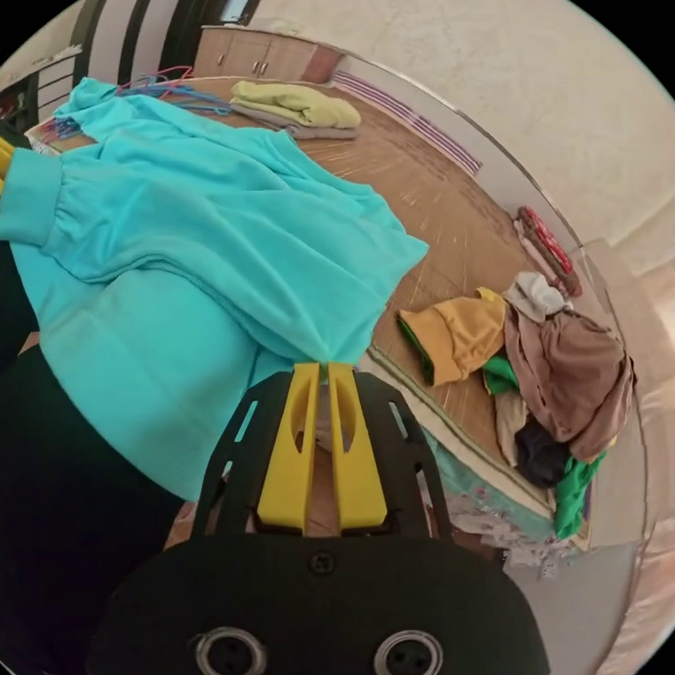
> What's the camera depth reading for the surface at (506, 219)?
[1] 131.9 cm
[2] 63.8 cm
[3] 272.8 cm
1
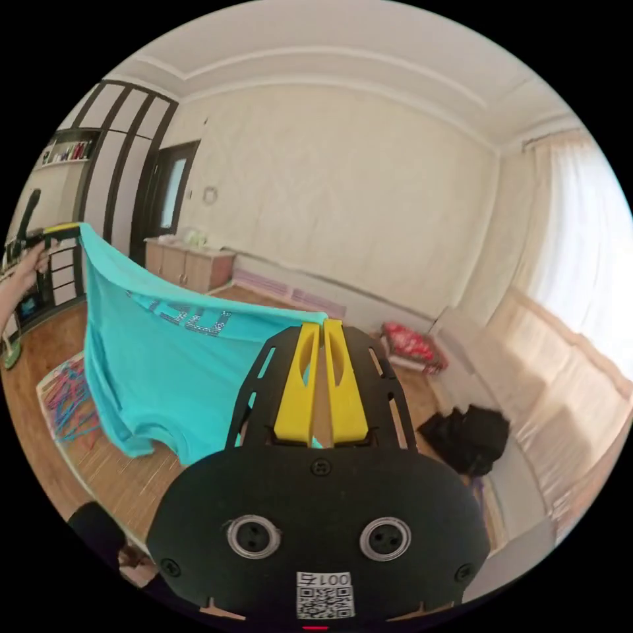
> What's the camera depth reading for the surface at (242, 184)?
[1] 149.4 cm
[2] 39.0 cm
[3] 19.9 cm
[4] 76.4 cm
1
